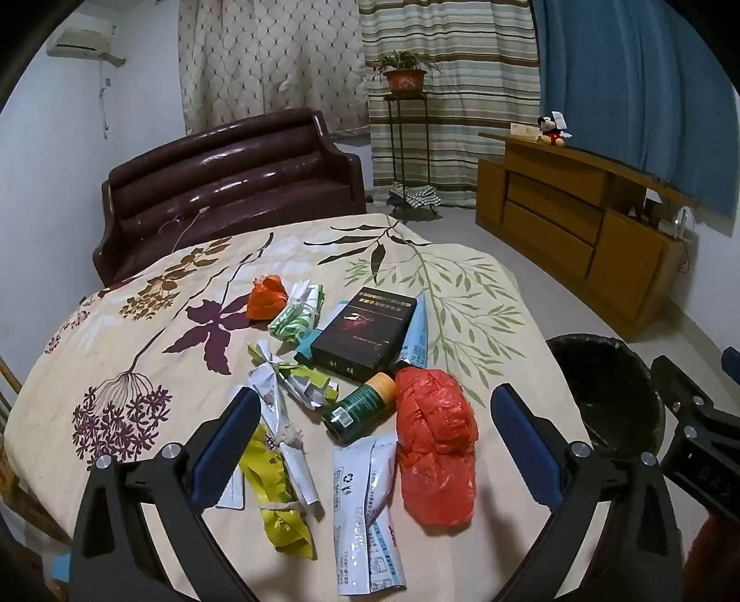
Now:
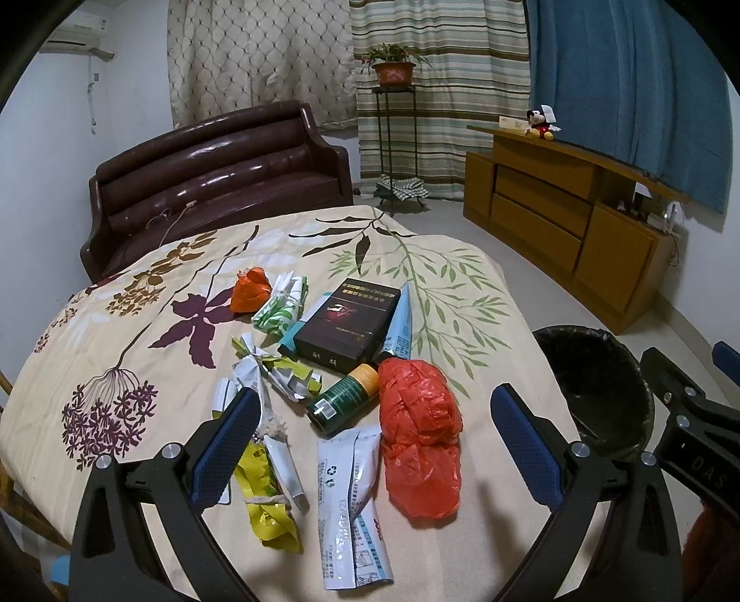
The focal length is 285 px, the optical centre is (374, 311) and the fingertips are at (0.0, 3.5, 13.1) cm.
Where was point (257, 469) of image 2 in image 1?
[273, 476]
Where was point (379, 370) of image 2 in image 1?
[396, 379]
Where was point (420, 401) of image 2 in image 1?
[437, 410]
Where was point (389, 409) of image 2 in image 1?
[406, 418]
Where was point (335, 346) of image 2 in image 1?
[352, 354]
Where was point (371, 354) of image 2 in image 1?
[387, 363]
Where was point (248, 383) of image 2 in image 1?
[265, 390]
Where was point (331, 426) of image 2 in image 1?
[348, 433]
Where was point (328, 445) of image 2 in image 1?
[344, 453]
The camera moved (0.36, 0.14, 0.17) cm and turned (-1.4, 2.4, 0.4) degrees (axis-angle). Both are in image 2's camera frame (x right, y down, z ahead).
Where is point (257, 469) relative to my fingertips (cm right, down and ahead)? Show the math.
Same point in image 1: (273, 476)
Lens distortion: too large to triangulate
Depth ≈ 13.5 cm
Right of the camera ≈ -6.7 cm
Down from the camera ≈ 9.1 cm
Offset = (right, down, depth) - fingertips = (-6.7, 9.1, 13.5) - (0.0, 3.5, 13.1) = (-6.7, 5.6, 0.4) cm
Would closing now pinch that exact spot? no
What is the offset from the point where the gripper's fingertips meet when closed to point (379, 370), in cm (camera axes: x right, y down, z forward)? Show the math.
Same point in image 1: (396, 379)
Lens distortion: small
With the camera's turn undone = (396, 379) rotated by (1.4, -2.4, -0.4) degrees = (384, 371)
Shift in x = 384 - 379 = 5 px, too small to triangulate
Depth ≈ 17.5 cm
Right of the camera = (x - centre x) * depth / focal length = (379 - 374) * 17.5 / 285 = 0.3 cm
Down from the camera = (y - centre y) * depth / focal length = (370 - 311) * 17.5 / 285 = 3.6 cm
Offset = (right, down, depth) - fingertips = (0.3, 3.6, 17.5) - (0.0, 3.5, 13.1) = (0.3, 0.1, 4.4) cm
Would closing now pinch that exact spot? no
